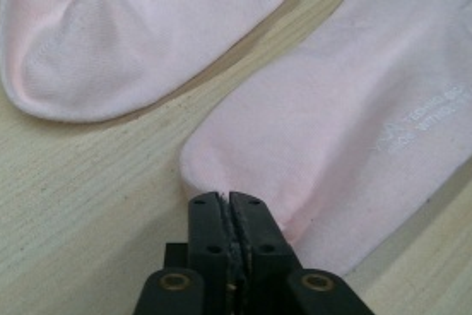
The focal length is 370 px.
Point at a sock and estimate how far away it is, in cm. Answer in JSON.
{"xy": [351, 125], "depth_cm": 10.9}
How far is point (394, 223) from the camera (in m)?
0.096
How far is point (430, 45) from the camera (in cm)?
13.5
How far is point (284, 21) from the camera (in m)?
0.146
